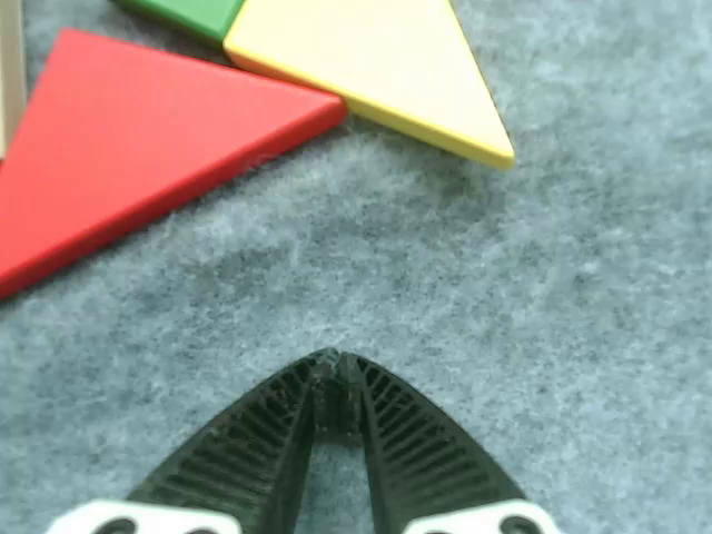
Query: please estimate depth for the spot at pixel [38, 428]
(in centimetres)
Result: about 12.0 cm
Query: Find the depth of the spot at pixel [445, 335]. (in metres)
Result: about 0.117 m
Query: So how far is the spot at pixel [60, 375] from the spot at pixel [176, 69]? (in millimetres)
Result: about 76 mm
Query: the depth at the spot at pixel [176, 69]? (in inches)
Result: about 4.4 in
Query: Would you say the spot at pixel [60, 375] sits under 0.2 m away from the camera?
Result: yes
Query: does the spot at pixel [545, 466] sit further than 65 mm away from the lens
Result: yes
